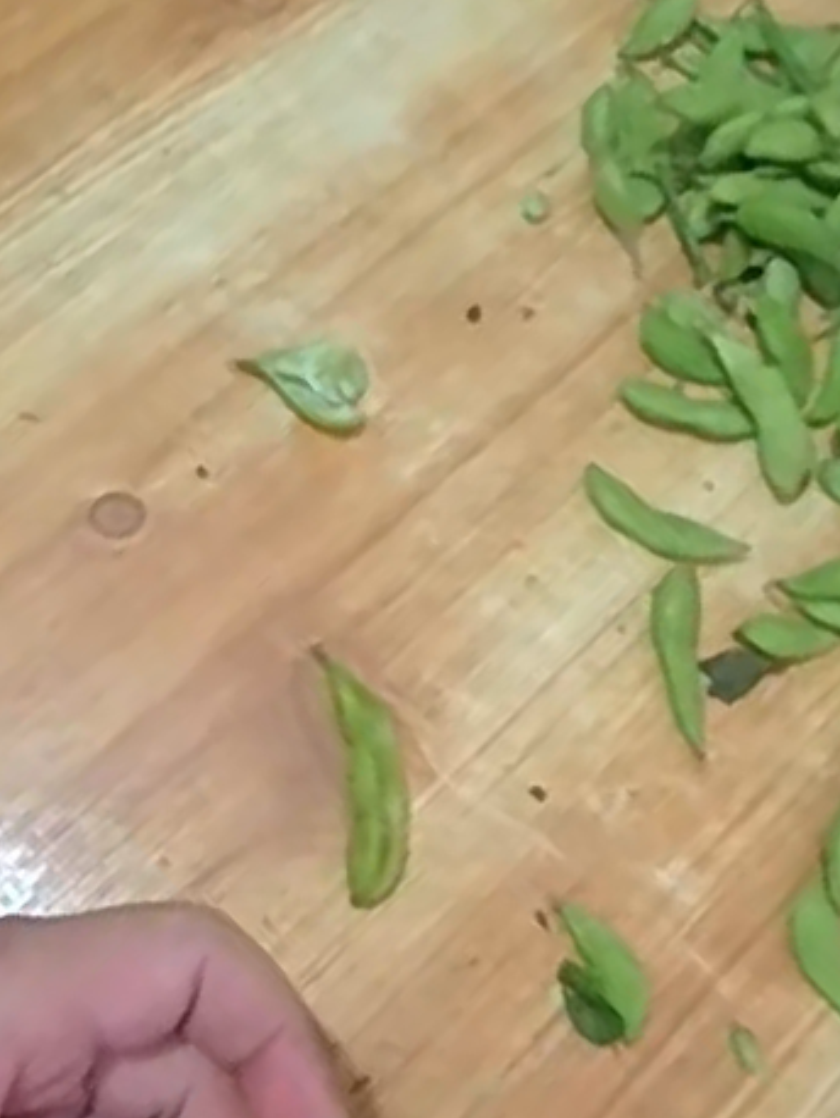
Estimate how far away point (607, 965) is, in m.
0.292
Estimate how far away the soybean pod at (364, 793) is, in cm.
30.7
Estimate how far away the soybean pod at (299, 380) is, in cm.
34.9
